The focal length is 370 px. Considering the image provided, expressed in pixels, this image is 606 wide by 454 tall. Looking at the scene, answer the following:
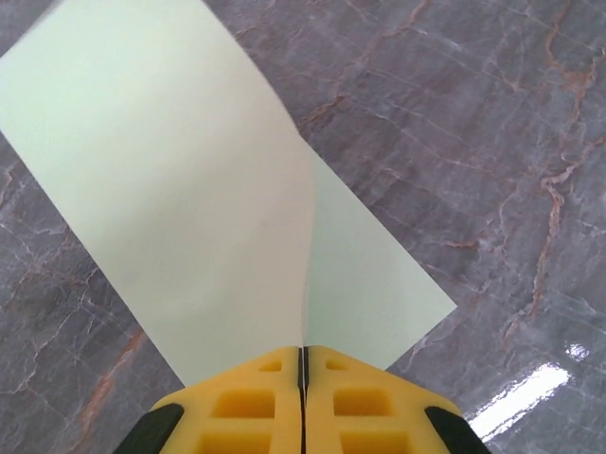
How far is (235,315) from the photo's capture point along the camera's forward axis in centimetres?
14.1

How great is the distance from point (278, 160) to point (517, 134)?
95 millimetres

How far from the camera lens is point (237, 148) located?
15.6 centimetres

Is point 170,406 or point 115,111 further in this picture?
point 115,111

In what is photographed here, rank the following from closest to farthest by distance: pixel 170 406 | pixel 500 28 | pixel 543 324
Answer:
pixel 170 406 → pixel 543 324 → pixel 500 28

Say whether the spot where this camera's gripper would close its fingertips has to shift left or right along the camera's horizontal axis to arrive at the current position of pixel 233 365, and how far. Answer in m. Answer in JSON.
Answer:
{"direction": "left", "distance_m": 0.025}

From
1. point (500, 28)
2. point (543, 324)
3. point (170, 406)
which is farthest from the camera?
point (500, 28)

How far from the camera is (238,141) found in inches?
6.17

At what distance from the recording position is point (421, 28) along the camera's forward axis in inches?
6.29

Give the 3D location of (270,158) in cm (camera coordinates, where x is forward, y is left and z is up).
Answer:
(15.4, 1.2, 2.9)

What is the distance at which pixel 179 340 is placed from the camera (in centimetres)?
14.1

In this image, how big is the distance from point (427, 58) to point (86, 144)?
0.153 meters

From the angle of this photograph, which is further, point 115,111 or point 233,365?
point 115,111

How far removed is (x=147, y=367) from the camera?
5.52 inches

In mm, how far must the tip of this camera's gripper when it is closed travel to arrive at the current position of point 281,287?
50

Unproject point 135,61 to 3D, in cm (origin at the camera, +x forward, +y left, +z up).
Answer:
(17.1, 7.5, 7.7)

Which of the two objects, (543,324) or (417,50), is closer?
(543,324)

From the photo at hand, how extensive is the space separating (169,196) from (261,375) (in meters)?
0.102

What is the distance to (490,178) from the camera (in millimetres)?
143

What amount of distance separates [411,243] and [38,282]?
0.495ft

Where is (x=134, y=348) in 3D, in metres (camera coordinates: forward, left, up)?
(0.142, 0.063, -0.046)

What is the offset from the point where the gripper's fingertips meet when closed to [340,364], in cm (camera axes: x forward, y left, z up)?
(-1.3, -0.8, 0.5)

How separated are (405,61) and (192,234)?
11.5 cm

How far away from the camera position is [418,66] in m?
0.156

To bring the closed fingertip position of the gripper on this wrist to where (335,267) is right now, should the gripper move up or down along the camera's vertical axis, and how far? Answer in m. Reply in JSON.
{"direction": "up", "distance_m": 0.020}

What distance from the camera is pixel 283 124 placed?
15.6 cm

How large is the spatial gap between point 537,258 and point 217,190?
0.125m
